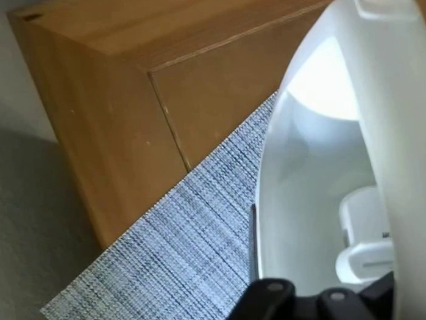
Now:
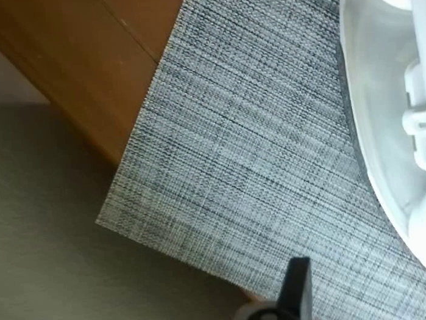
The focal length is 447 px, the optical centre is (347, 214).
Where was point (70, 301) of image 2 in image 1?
out of view
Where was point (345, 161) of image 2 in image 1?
out of view
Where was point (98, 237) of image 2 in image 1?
out of view
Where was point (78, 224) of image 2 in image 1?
[22, 304]
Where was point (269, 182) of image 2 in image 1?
out of view
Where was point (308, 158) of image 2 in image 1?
out of view
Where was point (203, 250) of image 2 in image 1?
out of view
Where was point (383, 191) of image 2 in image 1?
out of view
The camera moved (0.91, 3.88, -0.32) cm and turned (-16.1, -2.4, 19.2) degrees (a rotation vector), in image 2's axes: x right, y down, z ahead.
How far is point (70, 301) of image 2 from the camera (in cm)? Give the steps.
Match in image 1: out of view, so can't triangulate
Estimated depth ≈ 33.5 cm
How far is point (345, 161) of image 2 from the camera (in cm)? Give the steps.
Match in image 1: out of view, so can't triangulate
Estimated depth ≈ 36.1 cm
